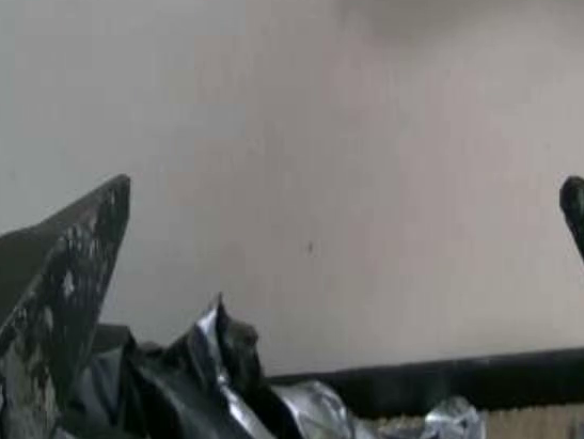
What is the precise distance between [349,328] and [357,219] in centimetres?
9.4

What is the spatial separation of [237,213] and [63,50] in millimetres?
177

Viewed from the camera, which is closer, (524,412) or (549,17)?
(549,17)

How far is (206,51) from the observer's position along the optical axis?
0.419 meters

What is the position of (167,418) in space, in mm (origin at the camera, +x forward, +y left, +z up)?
(376, 88, -105)

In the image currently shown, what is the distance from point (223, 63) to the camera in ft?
1.385

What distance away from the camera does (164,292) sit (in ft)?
1.676

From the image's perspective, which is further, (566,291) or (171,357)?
(566,291)

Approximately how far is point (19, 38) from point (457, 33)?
35.2 centimetres

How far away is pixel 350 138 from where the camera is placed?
17.60 inches

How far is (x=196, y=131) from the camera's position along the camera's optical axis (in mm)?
446

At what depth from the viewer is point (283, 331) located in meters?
0.527

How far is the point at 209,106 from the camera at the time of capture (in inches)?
17.21

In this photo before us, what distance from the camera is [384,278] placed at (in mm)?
502

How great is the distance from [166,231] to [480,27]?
0.303 metres

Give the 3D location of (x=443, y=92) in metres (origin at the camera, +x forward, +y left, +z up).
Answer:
(0.430, -0.126, 0.079)

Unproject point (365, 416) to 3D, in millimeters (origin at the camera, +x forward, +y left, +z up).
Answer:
(553, -76, -153)

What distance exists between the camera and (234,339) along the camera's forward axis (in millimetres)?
419

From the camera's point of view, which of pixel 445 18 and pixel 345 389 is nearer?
pixel 445 18

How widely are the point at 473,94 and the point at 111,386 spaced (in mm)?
326
